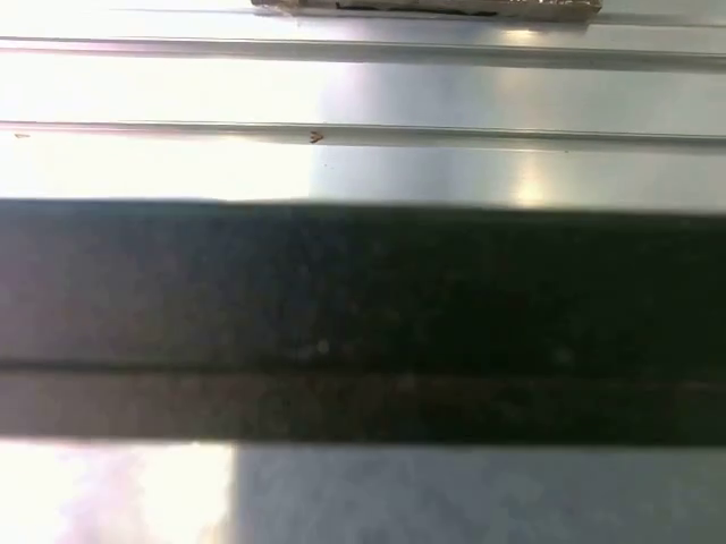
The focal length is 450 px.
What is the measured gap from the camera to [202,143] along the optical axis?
20.4 centimetres

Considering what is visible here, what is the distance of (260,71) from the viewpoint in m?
0.206

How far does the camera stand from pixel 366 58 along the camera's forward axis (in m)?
0.208

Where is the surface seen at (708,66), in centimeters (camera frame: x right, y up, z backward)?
(16.3, 9.9, -20.8)

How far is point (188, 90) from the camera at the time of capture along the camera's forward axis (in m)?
0.204

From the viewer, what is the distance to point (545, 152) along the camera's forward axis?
206 millimetres

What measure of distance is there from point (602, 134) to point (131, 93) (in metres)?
0.217

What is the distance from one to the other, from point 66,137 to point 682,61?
0.286 m

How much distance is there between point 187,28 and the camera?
0.675 ft

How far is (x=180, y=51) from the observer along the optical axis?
0.205 meters

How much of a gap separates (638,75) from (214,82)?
19.6cm

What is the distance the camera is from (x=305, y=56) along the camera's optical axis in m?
0.207

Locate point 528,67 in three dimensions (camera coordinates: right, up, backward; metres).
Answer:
(0.078, 0.098, -0.208)

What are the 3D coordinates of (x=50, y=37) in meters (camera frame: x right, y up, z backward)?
(-0.142, 0.110, -0.204)

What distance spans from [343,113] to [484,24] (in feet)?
0.259

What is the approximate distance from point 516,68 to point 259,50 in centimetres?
12.0

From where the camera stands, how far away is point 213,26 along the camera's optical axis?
0.676 feet
